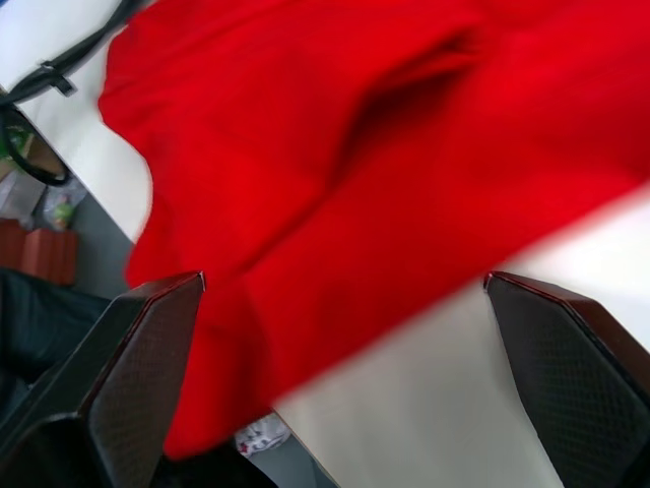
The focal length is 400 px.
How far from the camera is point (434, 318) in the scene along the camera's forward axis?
0.10 metres

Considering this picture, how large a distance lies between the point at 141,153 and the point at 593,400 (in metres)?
0.19

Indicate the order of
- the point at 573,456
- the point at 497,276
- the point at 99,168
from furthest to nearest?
the point at 99,168
the point at 497,276
the point at 573,456

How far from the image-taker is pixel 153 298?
0.243 feet

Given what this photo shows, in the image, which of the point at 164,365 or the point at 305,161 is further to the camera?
the point at 305,161

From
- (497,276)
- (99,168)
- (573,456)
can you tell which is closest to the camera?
(573,456)

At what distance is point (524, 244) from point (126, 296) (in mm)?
91

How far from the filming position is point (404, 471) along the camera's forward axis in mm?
104

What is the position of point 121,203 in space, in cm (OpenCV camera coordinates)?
(-10.3, -1.8, 19.9)

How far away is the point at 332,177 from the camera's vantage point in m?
0.12

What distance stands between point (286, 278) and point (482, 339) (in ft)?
0.18

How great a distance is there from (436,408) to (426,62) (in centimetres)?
8.8

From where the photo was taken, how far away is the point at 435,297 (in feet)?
0.34

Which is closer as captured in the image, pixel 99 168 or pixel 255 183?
pixel 255 183

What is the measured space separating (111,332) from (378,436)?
7.8cm

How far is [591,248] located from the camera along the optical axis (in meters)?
0.09

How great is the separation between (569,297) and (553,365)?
1.3 centimetres

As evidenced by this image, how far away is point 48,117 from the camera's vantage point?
26.7cm

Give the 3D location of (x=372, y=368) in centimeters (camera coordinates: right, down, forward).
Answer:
(1.3, 3.6, 11.2)

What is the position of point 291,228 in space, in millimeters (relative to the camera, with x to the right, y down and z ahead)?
(-10, -4, 120)

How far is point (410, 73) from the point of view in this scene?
3.94 inches

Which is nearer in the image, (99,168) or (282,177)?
(282,177)

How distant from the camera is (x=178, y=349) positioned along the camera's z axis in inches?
3.33
